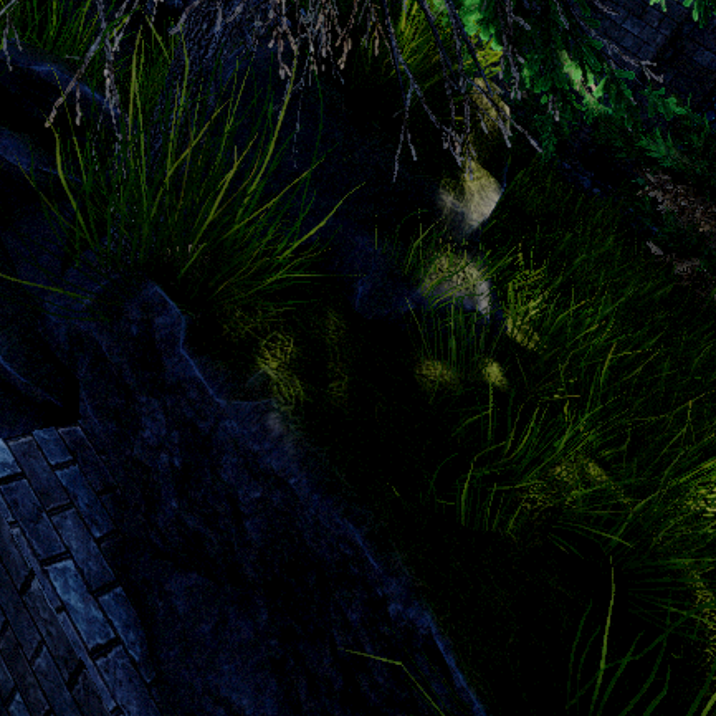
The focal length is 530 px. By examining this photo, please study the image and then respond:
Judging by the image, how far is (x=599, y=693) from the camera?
1.63m

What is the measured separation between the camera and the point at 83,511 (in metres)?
2.24

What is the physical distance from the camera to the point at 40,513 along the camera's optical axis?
7.08 feet

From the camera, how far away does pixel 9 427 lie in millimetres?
3172

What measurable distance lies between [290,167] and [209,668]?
7.64ft

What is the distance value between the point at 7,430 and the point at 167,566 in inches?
67.7

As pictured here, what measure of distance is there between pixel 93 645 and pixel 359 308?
1682 mm

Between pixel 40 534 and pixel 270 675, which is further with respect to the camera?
pixel 40 534

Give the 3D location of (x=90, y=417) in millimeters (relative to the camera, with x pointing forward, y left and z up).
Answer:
(2183, 1026, -226)

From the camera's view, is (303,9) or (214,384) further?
(303,9)

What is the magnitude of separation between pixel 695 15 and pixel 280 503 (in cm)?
363

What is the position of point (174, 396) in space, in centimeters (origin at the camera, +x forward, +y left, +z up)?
(199, 65, -13)

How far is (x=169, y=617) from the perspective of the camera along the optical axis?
6.47ft

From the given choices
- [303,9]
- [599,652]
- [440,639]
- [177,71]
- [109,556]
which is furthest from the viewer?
[303,9]

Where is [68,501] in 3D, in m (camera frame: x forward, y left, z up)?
(2.24, 1.13, -0.56)

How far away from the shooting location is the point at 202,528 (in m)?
1.95

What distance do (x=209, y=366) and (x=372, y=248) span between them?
1201 millimetres

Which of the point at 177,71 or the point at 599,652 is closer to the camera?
the point at 599,652

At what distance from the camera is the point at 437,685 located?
152 centimetres

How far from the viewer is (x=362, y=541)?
167 centimetres

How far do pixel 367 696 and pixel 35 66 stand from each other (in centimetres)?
449

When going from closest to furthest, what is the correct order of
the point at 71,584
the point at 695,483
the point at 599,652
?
1. the point at 599,652
2. the point at 71,584
3. the point at 695,483

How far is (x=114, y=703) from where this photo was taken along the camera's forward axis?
1840 millimetres
